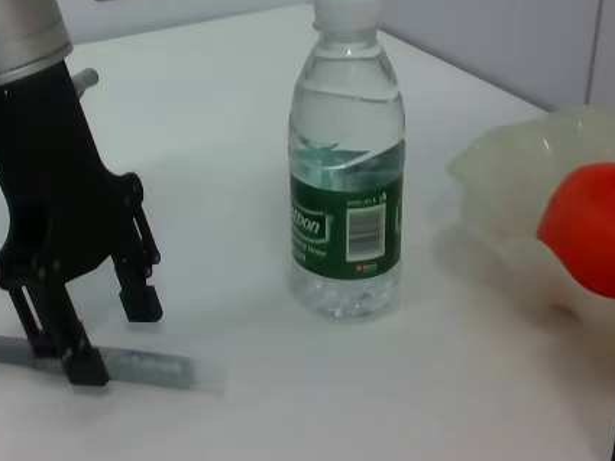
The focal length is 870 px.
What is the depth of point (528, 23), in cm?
70.8
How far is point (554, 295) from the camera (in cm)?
45.4
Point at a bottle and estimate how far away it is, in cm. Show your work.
Pixel: (346, 116)
Endpoints: (290, 148), (404, 148)
Size in pixels = 404 - 290 = 114 px
Physical size ≈ 5.7 cm
Distance = focal length * physical size / size in pixels = 870 * 5.7 / 114 = 43.5 cm
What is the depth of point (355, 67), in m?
0.42
